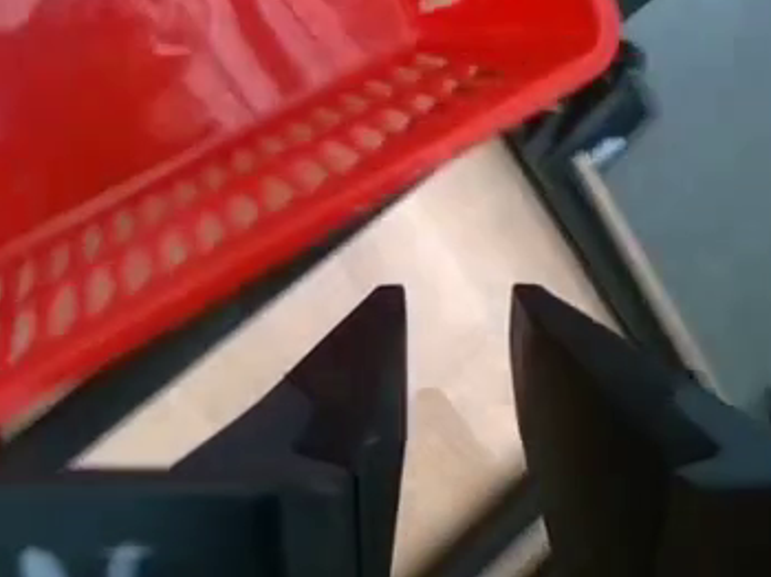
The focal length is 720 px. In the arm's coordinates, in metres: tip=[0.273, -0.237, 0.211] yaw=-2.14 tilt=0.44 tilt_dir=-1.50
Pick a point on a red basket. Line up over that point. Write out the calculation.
Red basket: at (89, 38)
Where the gripper would land: (230, 198)
Gap right in the image ≈ -0.053 m
Gap up in the image ≈ 0.062 m
Image right, in the arm's axes = (cos(yaw), sin(yaw)) = (cos(-2.14), sin(-2.14)) = (-0.539, -0.842)
Image up, in the arm's axes = (-sin(yaw), cos(yaw)) = (0.842, -0.539)
Move = gap right * image right + gap up * image up = -0.053 * (-0.539, -0.842) + 0.062 * (0.842, -0.539) = (0.081, 0.011) m
Target = tip + move = (0.273, -0.237) + (0.081, 0.011) = (0.354, -0.226) m
Distance to move = sqrt(0.081^2 + 0.011^2) = 0.082 m
Lined up before moving (within 0.02 m)? 0.082 >= 0.02, so no
